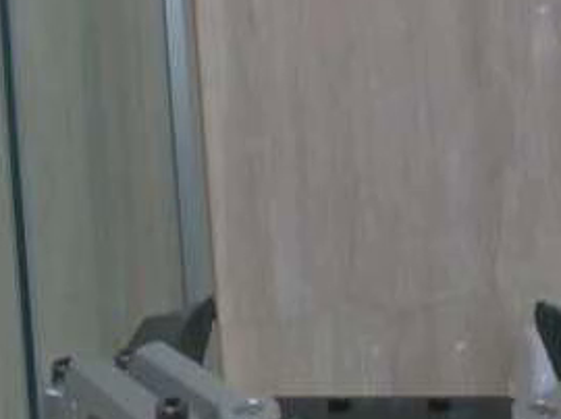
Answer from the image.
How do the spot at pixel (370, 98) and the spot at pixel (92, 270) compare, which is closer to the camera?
spot at pixel (92, 270)
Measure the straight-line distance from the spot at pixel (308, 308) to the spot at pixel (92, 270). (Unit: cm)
29.0
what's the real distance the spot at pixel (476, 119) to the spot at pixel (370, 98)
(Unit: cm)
13.5
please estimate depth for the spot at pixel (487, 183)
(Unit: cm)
82.4
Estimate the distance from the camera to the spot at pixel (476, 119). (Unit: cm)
82.4
